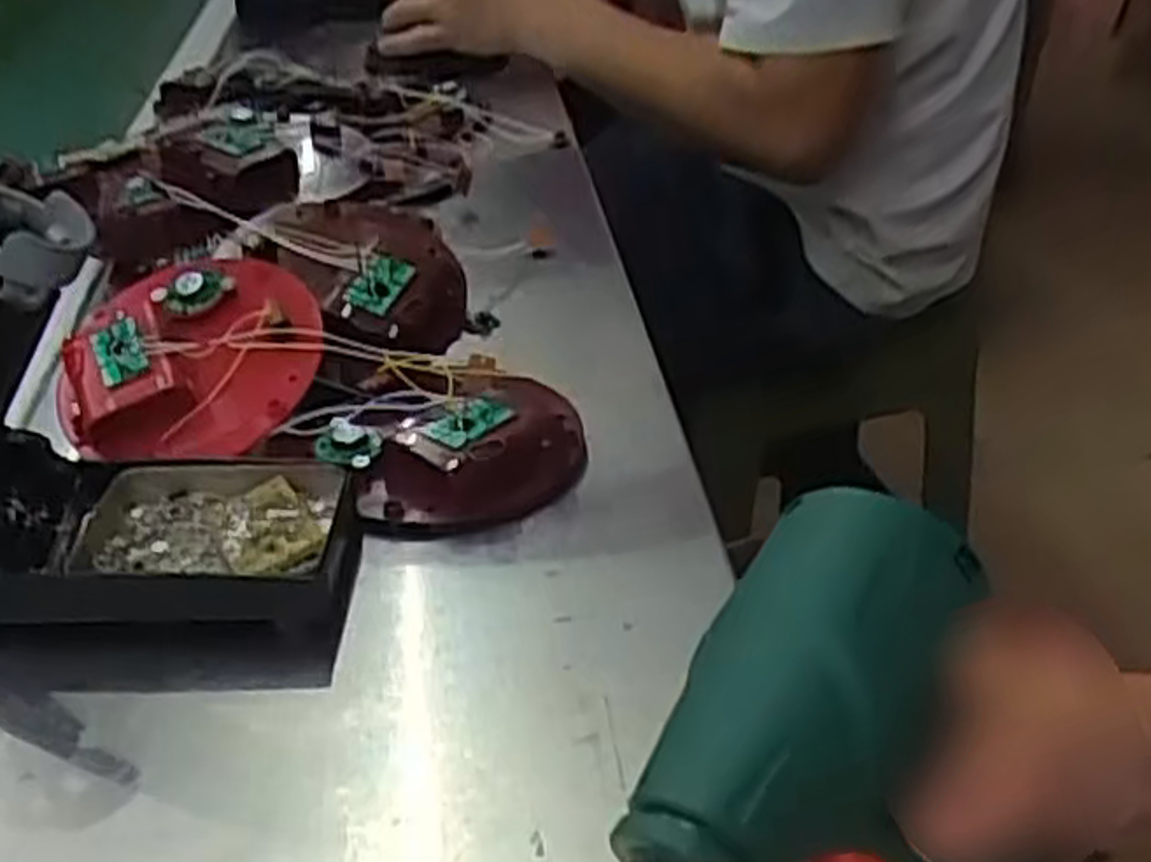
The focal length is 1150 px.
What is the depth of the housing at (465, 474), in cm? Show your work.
Opposite edges: (371, 531), (548, 386)
Physical size ≈ 9.4 cm
Size in pixels = sqrt((548 - 371)^2 + (531 - 386)^2) = 229 px
Distance from the camera = focal length * physical size / size in pixels = 1150 * 9.4 / 229 = 47.2 cm
